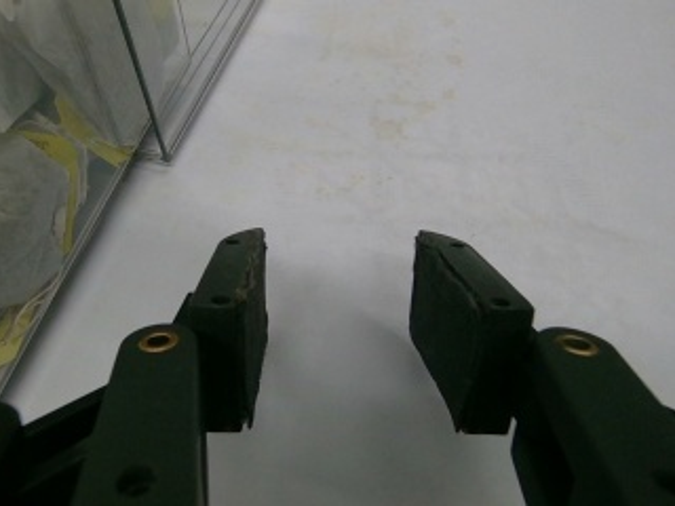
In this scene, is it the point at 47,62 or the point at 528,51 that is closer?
the point at 47,62

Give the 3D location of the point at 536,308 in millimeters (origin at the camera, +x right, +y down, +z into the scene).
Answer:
(52, 15, 125)

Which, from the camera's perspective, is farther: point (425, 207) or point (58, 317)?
point (425, 207)

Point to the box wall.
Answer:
(136,95)

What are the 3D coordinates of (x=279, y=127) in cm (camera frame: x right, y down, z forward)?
(-2.0, -4.3, 15.6)

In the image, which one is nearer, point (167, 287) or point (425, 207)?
point (167, 287)

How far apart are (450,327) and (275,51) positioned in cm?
14.3

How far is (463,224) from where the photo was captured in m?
0.139

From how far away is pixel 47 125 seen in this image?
0.101 metres

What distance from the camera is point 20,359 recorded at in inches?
4.17

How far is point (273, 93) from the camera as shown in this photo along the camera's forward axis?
166 mm

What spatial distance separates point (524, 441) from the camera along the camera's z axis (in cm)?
7.0

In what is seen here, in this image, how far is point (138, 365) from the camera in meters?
0.060

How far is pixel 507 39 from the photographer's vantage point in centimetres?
19.5

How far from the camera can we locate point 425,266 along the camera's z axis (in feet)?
0.307

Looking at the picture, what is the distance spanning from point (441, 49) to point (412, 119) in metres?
0.046

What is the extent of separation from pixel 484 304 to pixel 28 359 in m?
0.106

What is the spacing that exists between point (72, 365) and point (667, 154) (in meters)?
0.192
